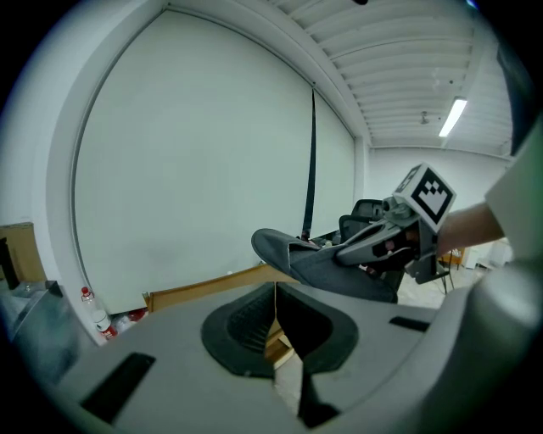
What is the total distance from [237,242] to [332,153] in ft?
5.58

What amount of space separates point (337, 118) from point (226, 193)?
221.6 cm

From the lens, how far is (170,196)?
1.722 feet

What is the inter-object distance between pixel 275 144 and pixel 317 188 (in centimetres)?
73.3

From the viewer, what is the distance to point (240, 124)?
0.72m

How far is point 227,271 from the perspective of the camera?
2.640 ft

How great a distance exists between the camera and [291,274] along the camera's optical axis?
7.67 inches

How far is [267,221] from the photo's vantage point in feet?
3.32

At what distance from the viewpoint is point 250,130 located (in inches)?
30.57

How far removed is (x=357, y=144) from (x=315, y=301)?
130.34 inches

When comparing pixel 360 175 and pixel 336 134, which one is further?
pixel 360 175

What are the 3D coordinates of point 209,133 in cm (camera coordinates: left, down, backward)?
(35.6, -47.3, -60.2)

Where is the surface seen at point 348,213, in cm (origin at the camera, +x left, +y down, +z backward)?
(-150.7, -7.7, -232.1)

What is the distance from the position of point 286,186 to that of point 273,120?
563 mm

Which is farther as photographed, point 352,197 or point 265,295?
point 352,197

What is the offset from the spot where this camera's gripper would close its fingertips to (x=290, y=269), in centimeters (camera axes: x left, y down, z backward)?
(-2.1, 3.2, -8.5)

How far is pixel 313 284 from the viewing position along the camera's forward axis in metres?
0.17

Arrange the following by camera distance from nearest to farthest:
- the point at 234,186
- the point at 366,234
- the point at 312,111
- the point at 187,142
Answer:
1. the point at 366,234
2. the point at 187,142
3. the point at 234,186
4. the point at 312,111

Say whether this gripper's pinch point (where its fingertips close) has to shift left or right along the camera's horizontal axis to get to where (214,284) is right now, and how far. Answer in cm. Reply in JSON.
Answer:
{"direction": "left", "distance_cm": 27.4}

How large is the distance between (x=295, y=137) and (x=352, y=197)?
78.98 inches

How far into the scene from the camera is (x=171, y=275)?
1.799ft

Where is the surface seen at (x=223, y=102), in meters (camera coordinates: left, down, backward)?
(0.304, -0.717, -0.605)

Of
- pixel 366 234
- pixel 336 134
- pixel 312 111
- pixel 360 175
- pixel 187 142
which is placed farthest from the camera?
pixel 360 175

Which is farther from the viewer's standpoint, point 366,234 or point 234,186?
point 234,186

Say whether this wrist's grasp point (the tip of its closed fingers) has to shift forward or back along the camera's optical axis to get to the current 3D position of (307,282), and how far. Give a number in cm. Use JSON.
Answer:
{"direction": "forward", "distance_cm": 6.8}

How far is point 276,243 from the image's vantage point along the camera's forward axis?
0.23 meters

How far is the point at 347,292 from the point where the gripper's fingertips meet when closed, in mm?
111
